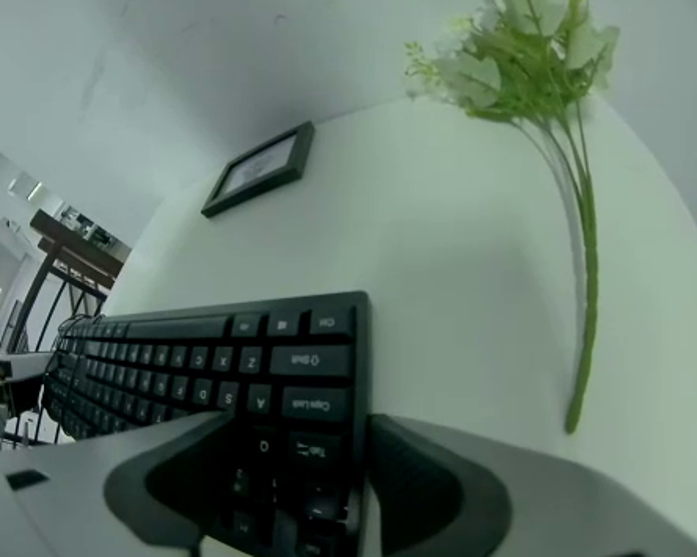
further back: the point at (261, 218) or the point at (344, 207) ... point at (261, 218)
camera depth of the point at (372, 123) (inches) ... 9.6
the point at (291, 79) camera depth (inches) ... 9.6
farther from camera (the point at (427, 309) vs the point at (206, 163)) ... point at (206, 163)
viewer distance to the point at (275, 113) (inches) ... 11.3
